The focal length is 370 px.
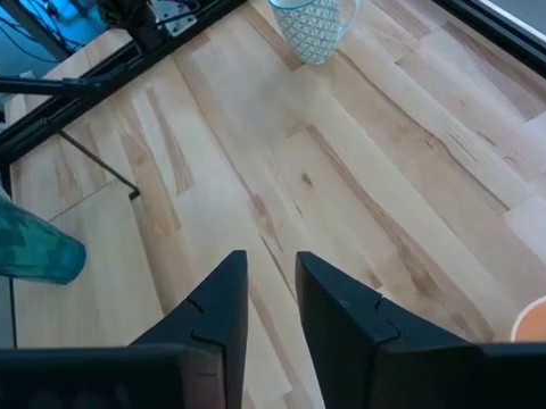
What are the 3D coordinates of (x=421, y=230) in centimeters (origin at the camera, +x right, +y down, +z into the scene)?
(15.5, 2.7, 40.0)

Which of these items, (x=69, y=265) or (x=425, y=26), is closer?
(x=69, y=265)

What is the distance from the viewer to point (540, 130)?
40.7 cm

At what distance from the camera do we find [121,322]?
0.409 meters

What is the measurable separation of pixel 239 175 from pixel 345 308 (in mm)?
431

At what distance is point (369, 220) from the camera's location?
42.0cm

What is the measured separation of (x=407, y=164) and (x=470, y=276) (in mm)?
138

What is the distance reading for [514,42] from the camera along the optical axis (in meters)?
0.442

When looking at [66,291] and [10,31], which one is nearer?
[66,291]

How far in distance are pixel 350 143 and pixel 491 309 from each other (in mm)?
231

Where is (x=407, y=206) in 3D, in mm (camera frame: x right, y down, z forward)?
(146, 2, 415)

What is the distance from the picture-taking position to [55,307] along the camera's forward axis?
44.4 cm

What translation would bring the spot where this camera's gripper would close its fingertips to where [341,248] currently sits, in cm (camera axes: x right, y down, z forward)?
(7.3, 3.0, 30.7)

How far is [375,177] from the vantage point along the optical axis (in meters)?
0.439

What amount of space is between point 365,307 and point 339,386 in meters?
0.018

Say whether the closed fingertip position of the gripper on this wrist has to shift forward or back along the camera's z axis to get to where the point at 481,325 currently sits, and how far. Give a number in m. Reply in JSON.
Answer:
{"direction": "forward", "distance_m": 0.241}

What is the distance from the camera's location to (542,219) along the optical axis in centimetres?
37.2

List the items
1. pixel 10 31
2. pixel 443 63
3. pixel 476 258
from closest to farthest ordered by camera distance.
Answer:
pixel 476 258
pixel 443 63
pixel 10 31

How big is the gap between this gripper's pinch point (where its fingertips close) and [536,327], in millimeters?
254

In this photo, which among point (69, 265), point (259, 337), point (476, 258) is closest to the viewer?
point (476, 258)

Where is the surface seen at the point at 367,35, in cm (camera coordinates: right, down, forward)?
(13.2, -23.7, 52.9)

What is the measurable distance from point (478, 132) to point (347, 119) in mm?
147

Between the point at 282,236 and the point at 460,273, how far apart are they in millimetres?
186

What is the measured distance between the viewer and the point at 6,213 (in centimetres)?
35.4

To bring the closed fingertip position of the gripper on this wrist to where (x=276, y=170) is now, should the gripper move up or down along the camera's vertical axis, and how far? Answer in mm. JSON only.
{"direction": "up", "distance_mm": 62}

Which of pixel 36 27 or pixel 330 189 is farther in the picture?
pixel 36 27

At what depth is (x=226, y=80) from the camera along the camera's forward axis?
57.8 cm
